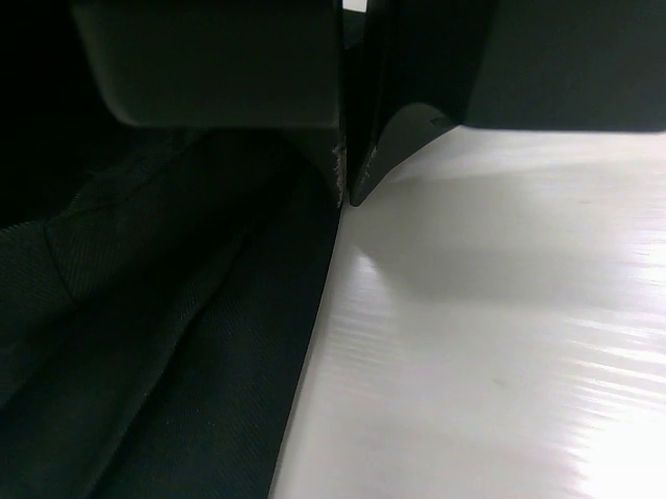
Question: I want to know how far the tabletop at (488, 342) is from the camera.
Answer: About 10.9 centimeters from the camera.

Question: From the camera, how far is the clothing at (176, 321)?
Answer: Looks like 13.3 centimeters.

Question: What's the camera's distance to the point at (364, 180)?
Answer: It's about 11.5 centimeters away.

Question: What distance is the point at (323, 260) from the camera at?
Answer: The point at (323, 260) sits about 14.0 centimeters away.

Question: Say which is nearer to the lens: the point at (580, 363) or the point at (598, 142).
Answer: Should be the point at (580, 363).

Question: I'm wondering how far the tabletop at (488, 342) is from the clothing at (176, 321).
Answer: I get 9.6 centimeters.

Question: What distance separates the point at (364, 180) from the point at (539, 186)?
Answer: Roughly 5.7 centimeters in a straight line.

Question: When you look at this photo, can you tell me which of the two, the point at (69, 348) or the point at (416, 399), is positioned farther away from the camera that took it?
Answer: I think the point at (69, 348).

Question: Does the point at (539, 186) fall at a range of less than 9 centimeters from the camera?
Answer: no

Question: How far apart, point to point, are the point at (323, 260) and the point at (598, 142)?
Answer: Around 9.5 centimeters, point to point.

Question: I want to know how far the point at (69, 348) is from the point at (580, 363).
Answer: Close to 15.3 centimeters.

